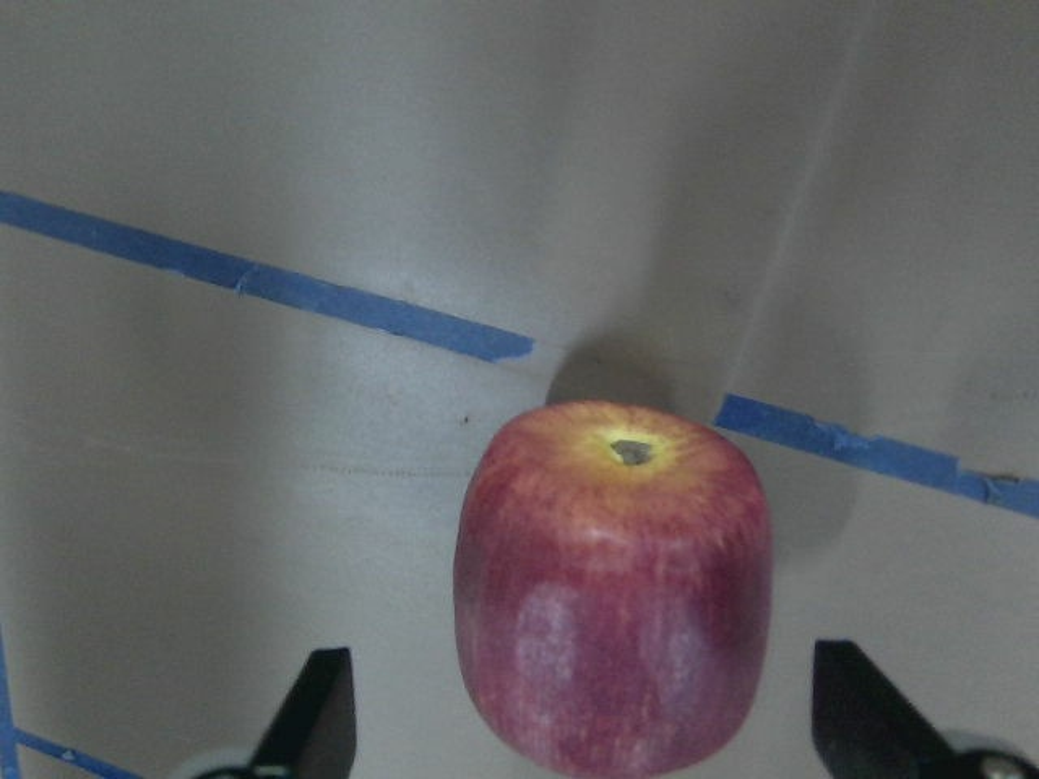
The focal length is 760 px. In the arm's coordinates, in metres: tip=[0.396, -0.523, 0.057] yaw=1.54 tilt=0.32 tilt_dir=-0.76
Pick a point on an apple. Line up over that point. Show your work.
Apple: pixel (614, 586)
Where the gripper would land: (578, 661)
Error right in the picture: about 0.007 m
Error up in the picture: about 0.025 m
Picture right, in the arm's axes = (cos(yaw), sin(yaw)) = (cos(1.54), sin(1.54)) = (0.031, 1.000)
Picture up, in the arm's axes = (-sin(yaw), cos(yaw)) = (-1.000, 0.031)
Move = error right * picture right + error up * picture up = 0.007 * (0.031, 1.000) + 0.025 * (-1.000, 0.031) = (-0.025, 0.008) m
Target = tip + move = (0.396, -0.523) + (-0.025, 0.008) = (0.371, -0.515) m
Length of the move = sqrt((-0.025)^2 + 0.008^2) = 0.026 m
Lined up already (within 0.02 m)? 0.026 >= 0.02, so no
